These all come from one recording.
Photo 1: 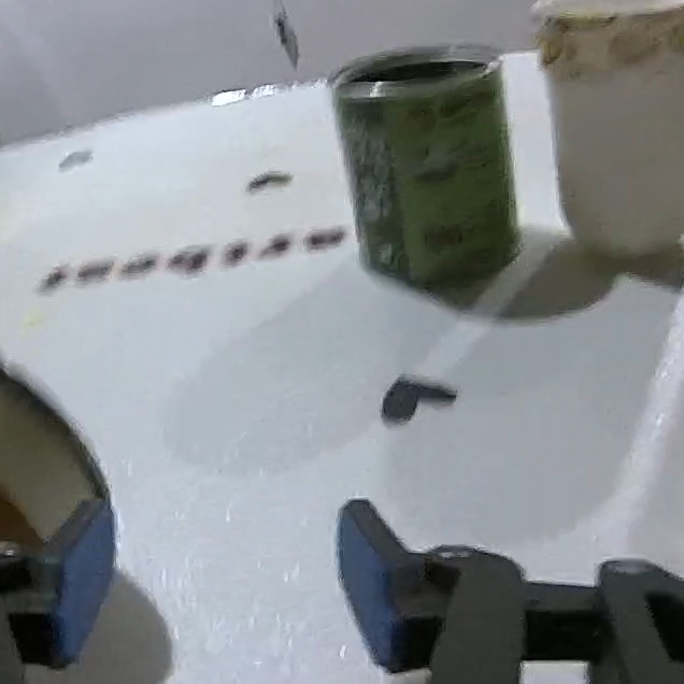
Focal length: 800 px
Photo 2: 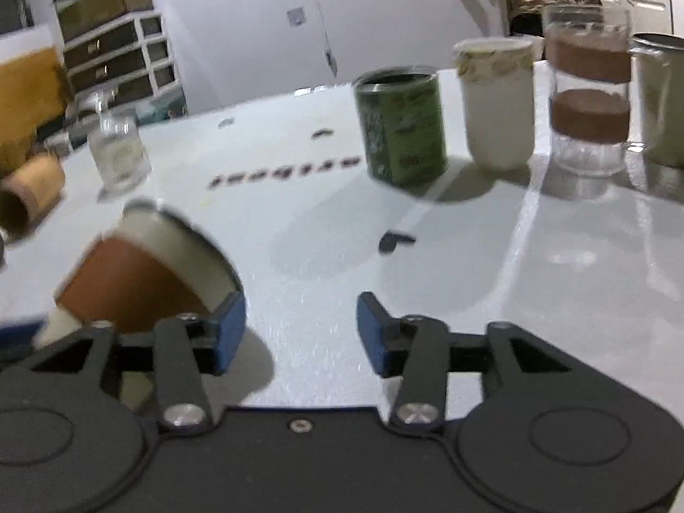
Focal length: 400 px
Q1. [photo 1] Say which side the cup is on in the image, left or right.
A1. right

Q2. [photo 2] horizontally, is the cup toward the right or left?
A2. right

